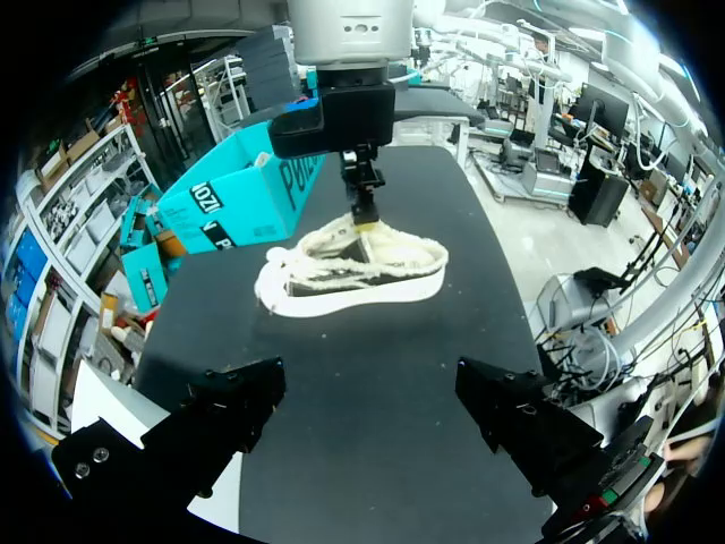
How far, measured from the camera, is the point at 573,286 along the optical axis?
0.762 meters

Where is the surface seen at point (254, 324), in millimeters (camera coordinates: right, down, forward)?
(-176, 65, 320)

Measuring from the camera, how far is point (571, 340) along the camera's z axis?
0.715 metres

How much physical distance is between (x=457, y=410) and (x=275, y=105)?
1.818 m

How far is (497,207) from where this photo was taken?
159.6cm

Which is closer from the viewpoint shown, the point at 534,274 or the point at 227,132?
the point at 534,274

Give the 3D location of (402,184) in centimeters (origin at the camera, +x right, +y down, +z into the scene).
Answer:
(6.7, -21.9, 50.8)

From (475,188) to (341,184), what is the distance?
1.627m

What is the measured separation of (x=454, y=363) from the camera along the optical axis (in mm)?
264

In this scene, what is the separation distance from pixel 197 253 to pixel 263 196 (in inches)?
10.09

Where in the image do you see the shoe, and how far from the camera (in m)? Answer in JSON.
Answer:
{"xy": [354, 266], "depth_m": 0.244}

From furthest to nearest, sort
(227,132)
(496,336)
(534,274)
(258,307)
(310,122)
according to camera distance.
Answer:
(227,132) → (534,274) → (258,307) → (496,336) → (310,122)

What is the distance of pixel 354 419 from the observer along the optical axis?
23.4 cm

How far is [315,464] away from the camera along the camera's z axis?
0.203 metres

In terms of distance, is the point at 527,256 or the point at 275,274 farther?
the point at 527,256

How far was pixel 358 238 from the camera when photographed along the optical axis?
0.296m

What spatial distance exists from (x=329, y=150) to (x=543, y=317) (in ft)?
3.767

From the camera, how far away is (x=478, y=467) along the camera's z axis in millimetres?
182
